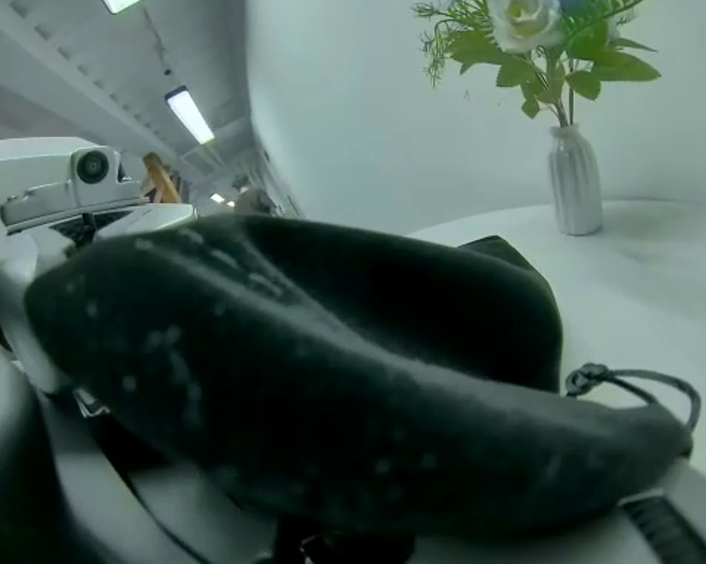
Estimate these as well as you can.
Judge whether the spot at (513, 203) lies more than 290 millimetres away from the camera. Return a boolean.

true

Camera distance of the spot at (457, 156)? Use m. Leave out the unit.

0.419

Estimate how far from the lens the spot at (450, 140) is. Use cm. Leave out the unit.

40.7

